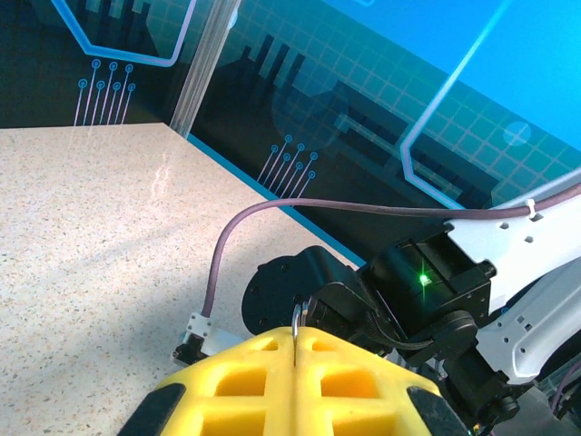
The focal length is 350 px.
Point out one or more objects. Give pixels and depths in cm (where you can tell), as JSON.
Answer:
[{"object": "speckled table", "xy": [91, 228], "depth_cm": 48.3}, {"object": "keyring", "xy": [298, 318]}]

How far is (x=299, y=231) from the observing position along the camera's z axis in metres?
0.759

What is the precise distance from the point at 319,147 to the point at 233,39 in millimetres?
320

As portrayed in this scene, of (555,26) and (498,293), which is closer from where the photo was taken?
(498,293)

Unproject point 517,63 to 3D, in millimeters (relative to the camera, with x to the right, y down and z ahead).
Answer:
(395, -268, 607)

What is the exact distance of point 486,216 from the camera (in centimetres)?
26.7

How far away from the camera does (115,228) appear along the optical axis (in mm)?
505

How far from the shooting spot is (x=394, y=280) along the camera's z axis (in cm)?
26.6

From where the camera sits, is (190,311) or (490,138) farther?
(490,138)

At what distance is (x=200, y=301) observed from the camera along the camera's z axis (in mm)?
472

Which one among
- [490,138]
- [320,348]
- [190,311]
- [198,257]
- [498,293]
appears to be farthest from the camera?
[490,138]

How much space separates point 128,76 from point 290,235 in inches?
18.05

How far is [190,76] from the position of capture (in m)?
0.845

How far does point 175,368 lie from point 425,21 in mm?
697

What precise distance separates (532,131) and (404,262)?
0.530 meters

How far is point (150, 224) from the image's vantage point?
546 mm

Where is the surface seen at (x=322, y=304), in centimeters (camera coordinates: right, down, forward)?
(2.0, 5.4, 21.9)

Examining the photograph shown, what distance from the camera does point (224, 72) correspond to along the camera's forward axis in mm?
842
